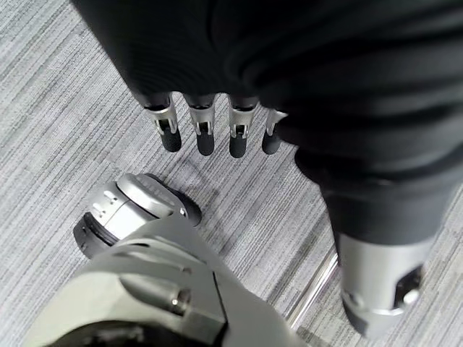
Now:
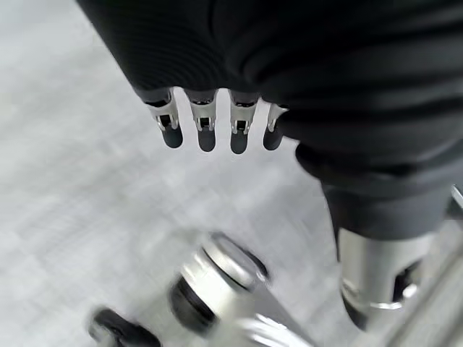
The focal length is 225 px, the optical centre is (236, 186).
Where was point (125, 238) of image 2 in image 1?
[9, 241]
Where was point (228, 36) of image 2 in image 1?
on the gripper
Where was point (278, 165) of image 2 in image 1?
hidden
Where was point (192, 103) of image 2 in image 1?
moved
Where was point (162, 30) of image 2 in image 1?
on the gripper
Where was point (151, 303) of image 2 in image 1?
hidden
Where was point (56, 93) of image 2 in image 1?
out of view
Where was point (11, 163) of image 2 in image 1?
out of view
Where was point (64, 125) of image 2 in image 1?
out of view
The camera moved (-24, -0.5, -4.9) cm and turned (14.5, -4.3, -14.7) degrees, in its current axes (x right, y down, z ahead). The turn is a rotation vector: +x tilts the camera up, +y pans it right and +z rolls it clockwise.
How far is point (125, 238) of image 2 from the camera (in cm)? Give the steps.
In image 1: (9, 241)
Lens distortion: small
With the camera's turn undone = (9, 241) rotated by (-14.5, 4.3, 14.7) degrees = (15, 240)
Shift in x = 15 - 125 = -110 px
Pixels from centre = 15 - 236 = -221 px
Depth = (focal length × move right - pixels from centre × move ahead) / shift = (225 × (-24) - (-221) × (-4.9)) / (-110) = (-5400 - 1082.9) / (-110) = -6482.9 / (-110) = 58.9 cm
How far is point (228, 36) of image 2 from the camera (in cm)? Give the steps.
In image 1: it moves with the camera, so can't triangulate
Estimated depth ≈ 6.0 cm
